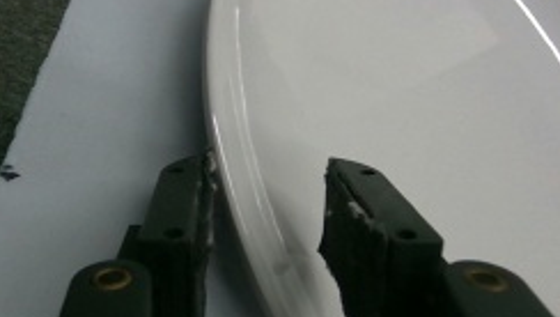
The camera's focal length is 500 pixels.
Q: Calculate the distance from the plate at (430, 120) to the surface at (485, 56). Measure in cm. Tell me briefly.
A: The actual distance between the plate at (430, 120) and the surface at (485, 56) is close to 5.2cm.
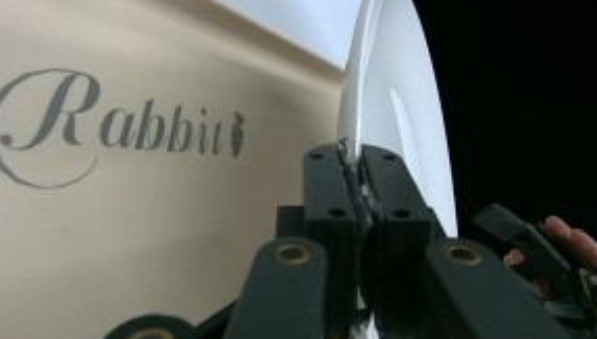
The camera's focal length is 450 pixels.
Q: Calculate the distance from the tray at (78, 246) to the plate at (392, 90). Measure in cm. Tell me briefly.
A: The actual distance between the tray at (78, 246) and the plate at (392, 90) is close to 17.1cm.
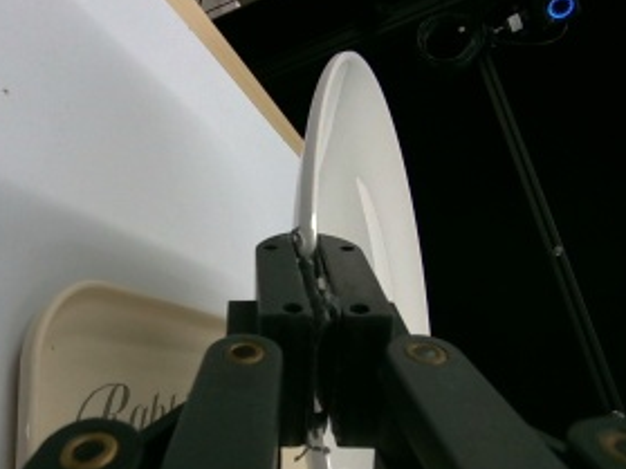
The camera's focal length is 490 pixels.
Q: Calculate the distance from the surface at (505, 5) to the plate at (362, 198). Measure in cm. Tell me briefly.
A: The actual distance between the surface at (505, 5) and the plate at (362, 198) is close to 121.6cm.
